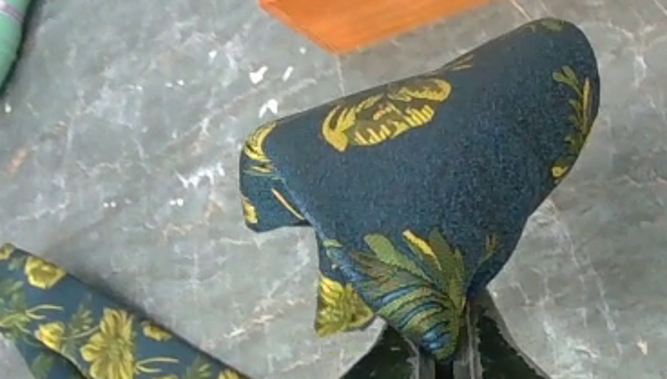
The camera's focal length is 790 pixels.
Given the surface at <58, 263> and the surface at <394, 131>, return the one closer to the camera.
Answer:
surface at <394, 131>
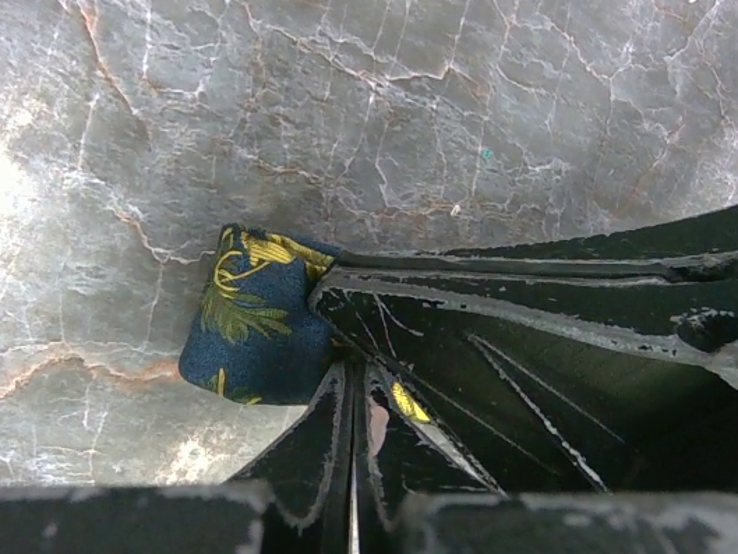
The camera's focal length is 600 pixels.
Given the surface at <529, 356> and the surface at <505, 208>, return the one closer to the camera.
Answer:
surface at <529, 356>
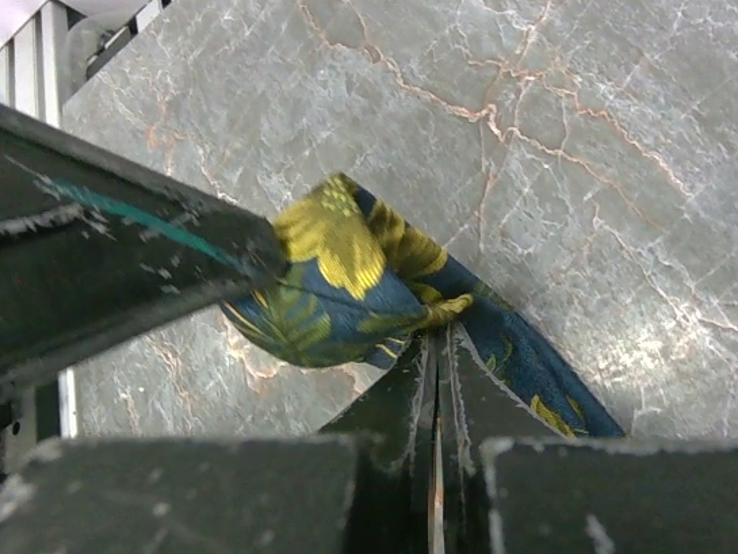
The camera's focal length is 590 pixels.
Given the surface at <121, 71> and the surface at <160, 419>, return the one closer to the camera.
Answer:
surface at <160, 419>
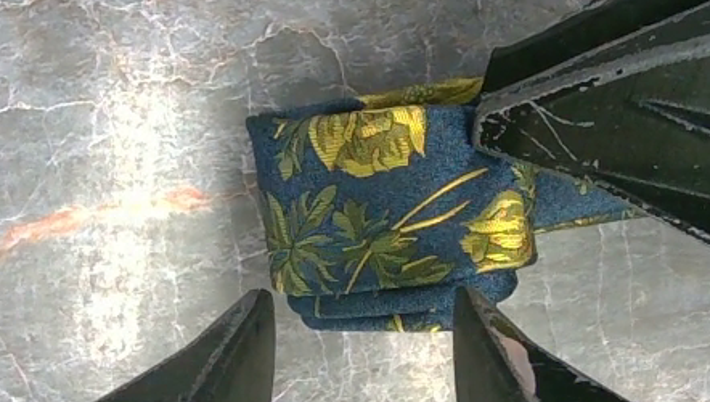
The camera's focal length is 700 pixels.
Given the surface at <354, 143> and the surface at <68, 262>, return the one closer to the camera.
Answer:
surface at <354, 143>
